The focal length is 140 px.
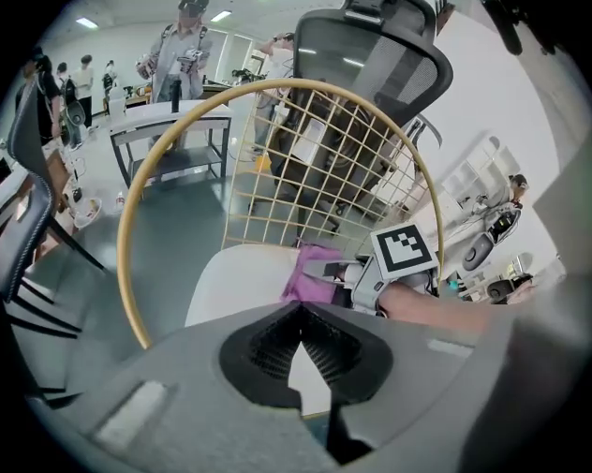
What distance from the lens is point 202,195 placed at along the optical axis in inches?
31.61

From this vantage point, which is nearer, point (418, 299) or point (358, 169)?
point (418, 299)

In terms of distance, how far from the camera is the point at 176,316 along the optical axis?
0.42 m

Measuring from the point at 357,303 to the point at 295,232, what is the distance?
0.73 m

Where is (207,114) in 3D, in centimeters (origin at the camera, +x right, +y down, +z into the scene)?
(-47.7, -64.9, 54.0)

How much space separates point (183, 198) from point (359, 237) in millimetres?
1305

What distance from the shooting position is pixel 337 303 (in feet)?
0.65

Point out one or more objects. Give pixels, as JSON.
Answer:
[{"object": "table", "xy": [170, 123]}, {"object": "black mesh-backed chair", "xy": [371, 52]}]

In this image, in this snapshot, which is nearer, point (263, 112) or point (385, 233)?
point (385, 233)

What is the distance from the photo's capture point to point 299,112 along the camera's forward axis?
0.44m

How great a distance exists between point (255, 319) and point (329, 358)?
2.06 inches

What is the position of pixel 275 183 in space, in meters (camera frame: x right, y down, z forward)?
(-0.160, -0.424, 1.074)

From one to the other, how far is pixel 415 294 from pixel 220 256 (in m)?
0.27

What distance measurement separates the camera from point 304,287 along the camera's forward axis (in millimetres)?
219

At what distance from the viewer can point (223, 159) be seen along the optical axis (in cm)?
85.4

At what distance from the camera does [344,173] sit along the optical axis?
1.697 feet

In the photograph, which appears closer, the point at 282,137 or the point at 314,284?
the point at 314,284

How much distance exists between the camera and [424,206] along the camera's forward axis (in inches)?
54.76
